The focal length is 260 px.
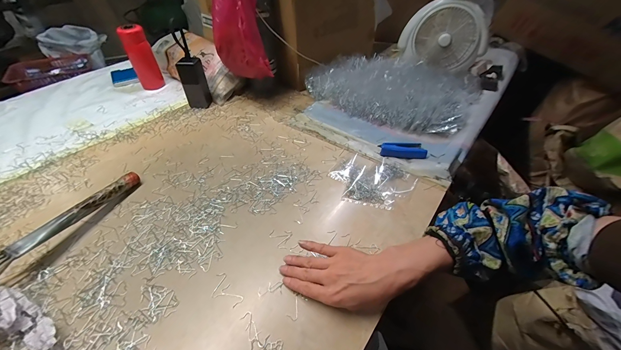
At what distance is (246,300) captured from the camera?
0.369 m

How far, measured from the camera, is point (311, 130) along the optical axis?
66.8 centimetres

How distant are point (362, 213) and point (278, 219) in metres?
0.152

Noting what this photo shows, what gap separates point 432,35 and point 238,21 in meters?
0.613

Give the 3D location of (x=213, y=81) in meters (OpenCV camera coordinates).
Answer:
(-0.282, -0.271, 0.764)

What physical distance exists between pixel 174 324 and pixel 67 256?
22.9 centimetres

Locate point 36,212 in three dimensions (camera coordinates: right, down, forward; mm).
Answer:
(-505, 68, 484)

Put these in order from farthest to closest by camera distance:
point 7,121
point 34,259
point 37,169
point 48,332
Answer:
1. point 7,121
2. point 37,169
3. point 34,259
4. point 48,332

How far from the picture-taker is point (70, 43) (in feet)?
5.857

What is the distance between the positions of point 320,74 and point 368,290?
0.662 m

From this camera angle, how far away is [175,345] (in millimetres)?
329

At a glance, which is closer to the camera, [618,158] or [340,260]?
[340,260]

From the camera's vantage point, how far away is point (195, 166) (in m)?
0.572

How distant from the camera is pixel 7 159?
58.5 centimetres

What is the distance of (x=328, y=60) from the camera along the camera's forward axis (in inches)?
33.54

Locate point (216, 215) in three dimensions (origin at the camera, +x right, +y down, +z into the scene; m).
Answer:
(-0.170, 0.074, 0.476)

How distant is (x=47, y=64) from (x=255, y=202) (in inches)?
90.52

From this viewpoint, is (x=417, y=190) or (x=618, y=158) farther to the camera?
(x=618, y=158)

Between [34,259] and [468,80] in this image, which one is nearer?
[34,259]

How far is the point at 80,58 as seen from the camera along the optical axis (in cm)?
183.4

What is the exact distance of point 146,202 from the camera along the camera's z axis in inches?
19.59

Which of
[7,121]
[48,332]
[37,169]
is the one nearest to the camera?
[48,332]

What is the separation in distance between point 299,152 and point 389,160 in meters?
0.203
